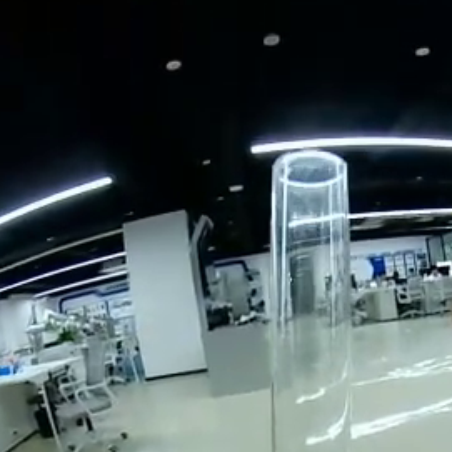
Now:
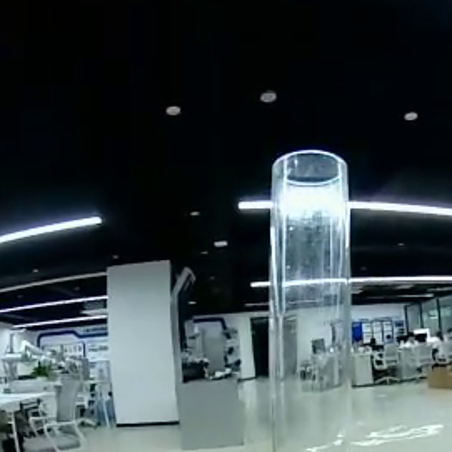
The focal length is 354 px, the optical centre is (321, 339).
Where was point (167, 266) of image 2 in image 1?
[183, 215]
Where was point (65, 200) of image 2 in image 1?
[72, 167]
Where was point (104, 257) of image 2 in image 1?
[119, 215]
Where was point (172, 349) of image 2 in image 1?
[195, 297]
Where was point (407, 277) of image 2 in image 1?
[428, 210]
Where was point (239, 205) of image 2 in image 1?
[251, 150]
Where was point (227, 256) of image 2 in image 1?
[243, 200]
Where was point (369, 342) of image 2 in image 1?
[392, 276]
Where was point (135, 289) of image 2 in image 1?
[153, 242]
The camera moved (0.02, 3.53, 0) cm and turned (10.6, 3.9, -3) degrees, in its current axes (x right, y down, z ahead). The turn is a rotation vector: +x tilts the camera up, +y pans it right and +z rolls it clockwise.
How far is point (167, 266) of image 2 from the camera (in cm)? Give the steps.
Match in image 1: (183, 215)
Lens distortion: too large to triangulate
Estimated depth ≈ 458.0 cm
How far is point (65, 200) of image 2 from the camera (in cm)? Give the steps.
Match in image 1: (72, 167)
Lens distortion: too large to triangulate
Estimated depth ≈ 279.5 cm
